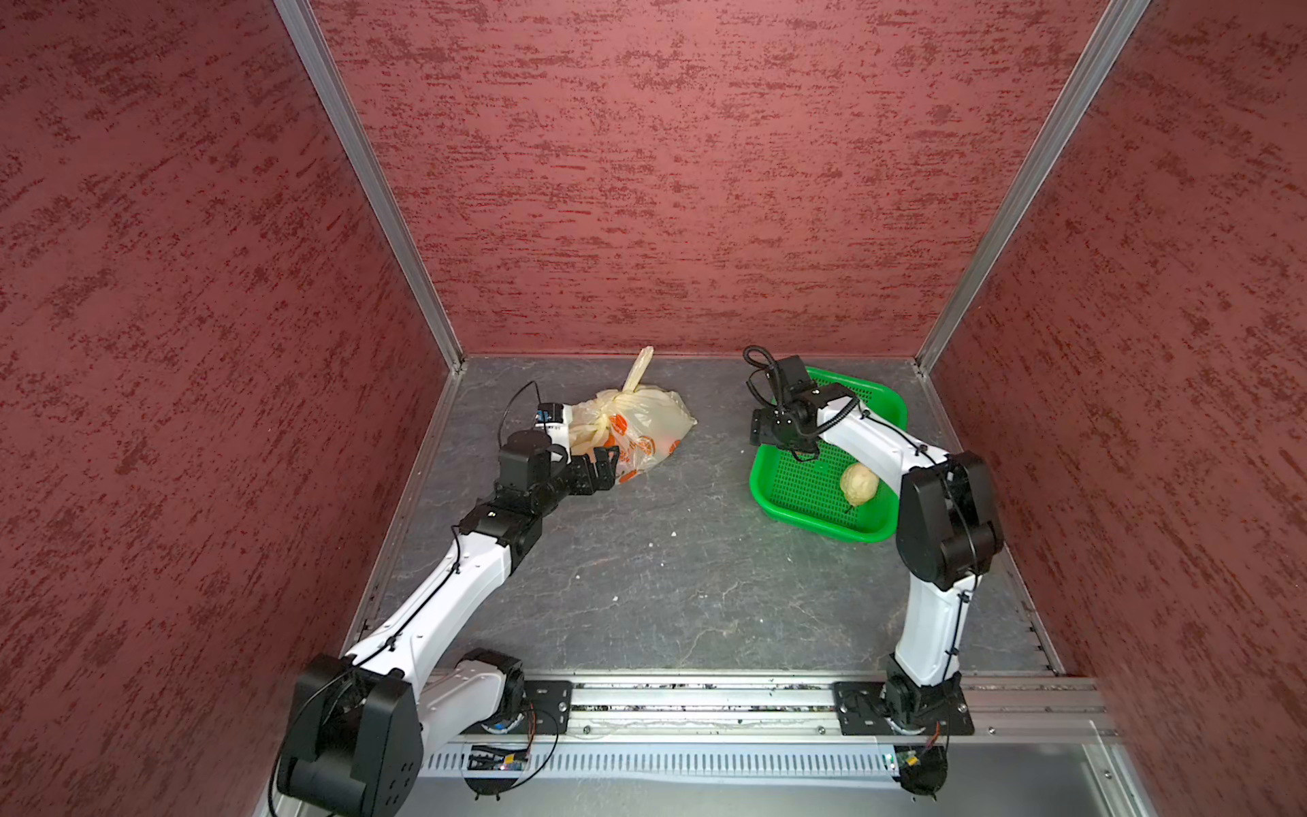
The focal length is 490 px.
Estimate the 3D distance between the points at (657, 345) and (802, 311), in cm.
36.3
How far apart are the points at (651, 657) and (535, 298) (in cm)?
78.6
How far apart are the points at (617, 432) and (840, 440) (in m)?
0.45
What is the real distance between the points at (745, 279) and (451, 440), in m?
0.74
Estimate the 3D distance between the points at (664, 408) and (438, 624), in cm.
62.3
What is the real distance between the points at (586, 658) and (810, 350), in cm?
87.6
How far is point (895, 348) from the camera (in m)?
1.27
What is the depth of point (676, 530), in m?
0.95
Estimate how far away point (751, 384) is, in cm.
81.7
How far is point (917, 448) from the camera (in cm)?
57.0
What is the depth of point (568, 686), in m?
0.77
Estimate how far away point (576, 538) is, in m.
0.93
